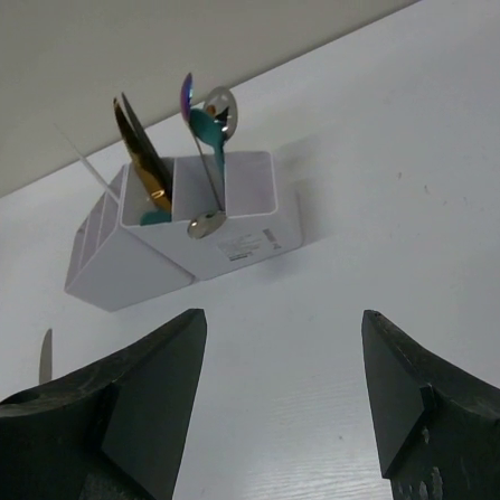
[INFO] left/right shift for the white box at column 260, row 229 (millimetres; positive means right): -36
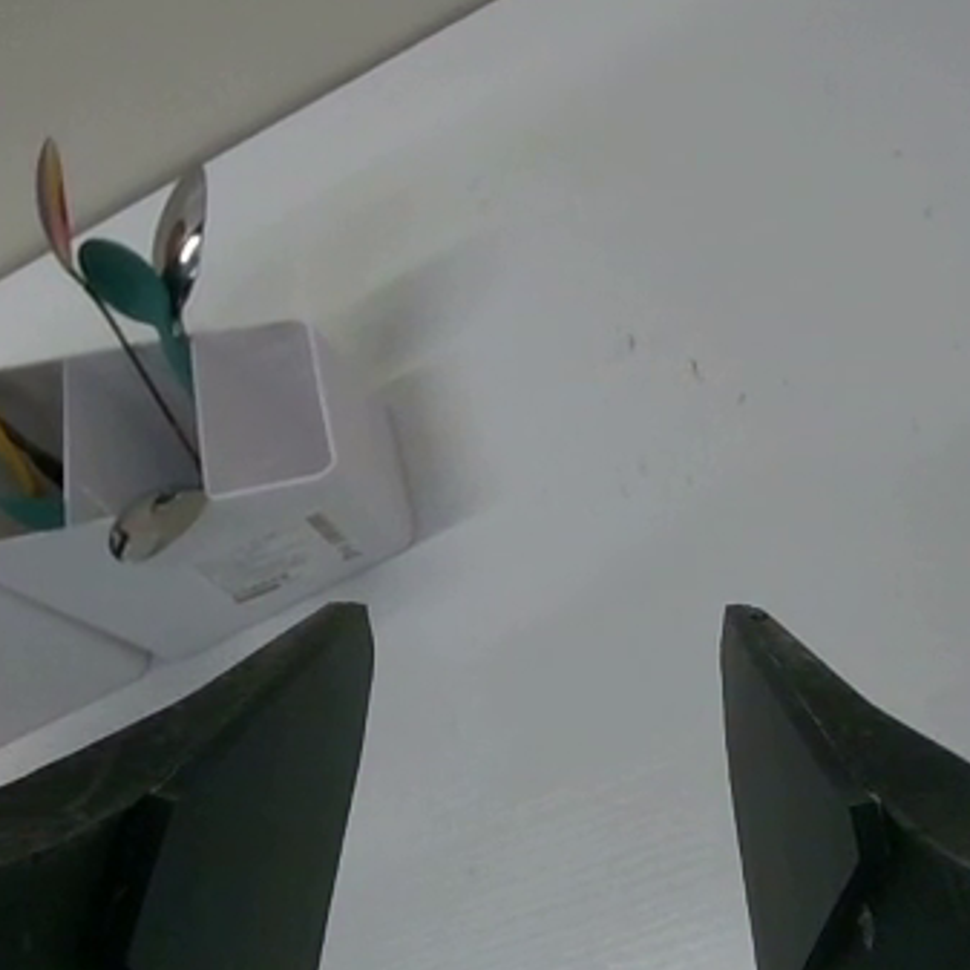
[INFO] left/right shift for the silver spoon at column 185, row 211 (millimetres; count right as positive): -169
